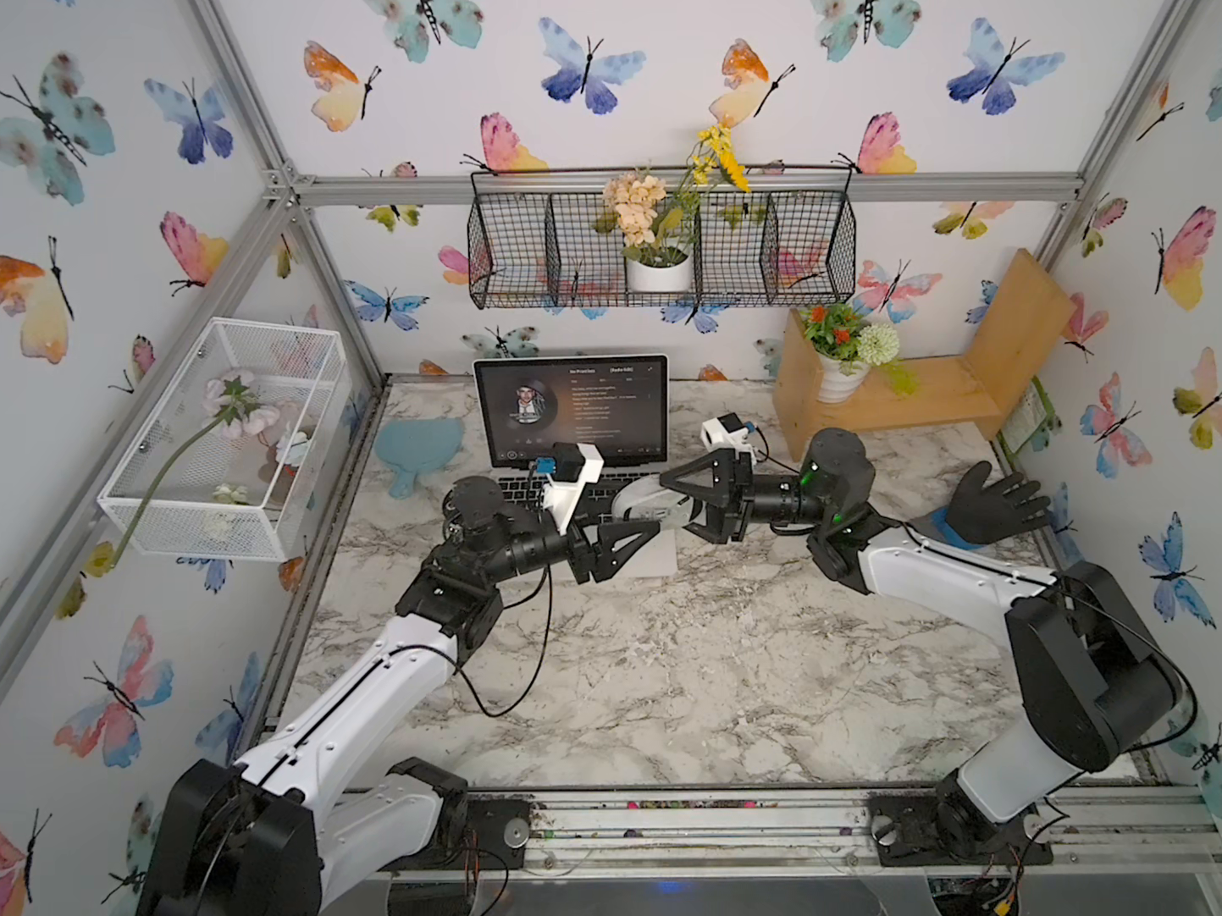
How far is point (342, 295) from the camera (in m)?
1.102
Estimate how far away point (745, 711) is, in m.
0.847
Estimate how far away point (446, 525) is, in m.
0.576
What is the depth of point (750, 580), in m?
0.970
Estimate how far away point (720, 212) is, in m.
0.971
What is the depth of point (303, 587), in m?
1.017
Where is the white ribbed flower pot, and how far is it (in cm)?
(833, 388), 105.5 cm
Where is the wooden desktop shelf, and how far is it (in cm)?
(887, 398), 109.4 cm
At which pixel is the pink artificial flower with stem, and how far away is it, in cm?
(231, 405), 72.4 cm
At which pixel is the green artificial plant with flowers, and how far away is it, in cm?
(840, 331), 97.6 cm
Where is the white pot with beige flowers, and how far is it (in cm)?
(655, 224), 84.9 cm
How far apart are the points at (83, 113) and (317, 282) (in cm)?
41.0
